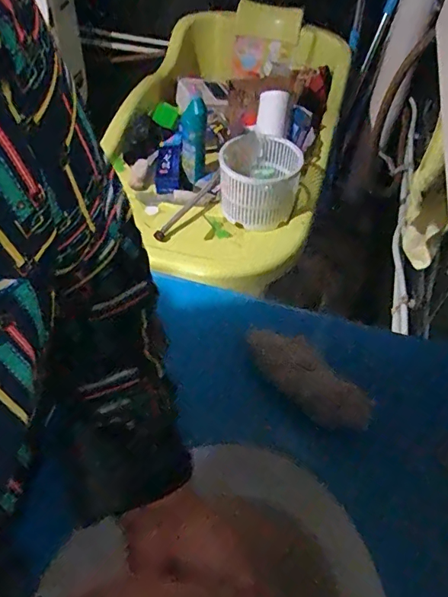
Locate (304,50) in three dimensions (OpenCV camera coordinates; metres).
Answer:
(0.261, -0.804, 1.509)

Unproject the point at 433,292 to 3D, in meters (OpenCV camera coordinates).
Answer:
(0.440, -0.014, 0.976)

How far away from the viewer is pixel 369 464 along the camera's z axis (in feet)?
1.613

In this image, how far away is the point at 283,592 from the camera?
47.6 centimetres

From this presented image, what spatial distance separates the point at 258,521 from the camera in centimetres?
50.8

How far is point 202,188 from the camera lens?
1122mm

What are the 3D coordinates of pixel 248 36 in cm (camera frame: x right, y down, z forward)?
(8.1, -88.8, 157.9)

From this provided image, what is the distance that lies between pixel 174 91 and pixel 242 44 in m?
0.409

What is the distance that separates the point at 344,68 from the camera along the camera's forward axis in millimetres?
1407

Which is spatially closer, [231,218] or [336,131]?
[231,218]

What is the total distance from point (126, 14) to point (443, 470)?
167.0cm

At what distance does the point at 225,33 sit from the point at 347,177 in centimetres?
66.3

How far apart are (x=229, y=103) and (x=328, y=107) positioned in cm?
36.8

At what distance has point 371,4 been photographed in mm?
1383

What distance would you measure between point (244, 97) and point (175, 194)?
1.044ft

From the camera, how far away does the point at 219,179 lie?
1097 mm

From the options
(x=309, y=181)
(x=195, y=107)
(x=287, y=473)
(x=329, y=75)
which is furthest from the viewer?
(x=329, y=75)

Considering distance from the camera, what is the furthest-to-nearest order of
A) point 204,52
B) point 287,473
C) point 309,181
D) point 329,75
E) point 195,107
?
point 204,52 > point 329,75 > point 309,181 > point 195,107 > point 287,473

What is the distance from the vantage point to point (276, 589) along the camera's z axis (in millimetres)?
479

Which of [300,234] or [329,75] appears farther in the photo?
[329,75]

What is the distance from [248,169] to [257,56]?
0.707m

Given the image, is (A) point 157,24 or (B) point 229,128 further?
(A) point 157,24

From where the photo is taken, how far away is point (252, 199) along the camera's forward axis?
1055 millimetres
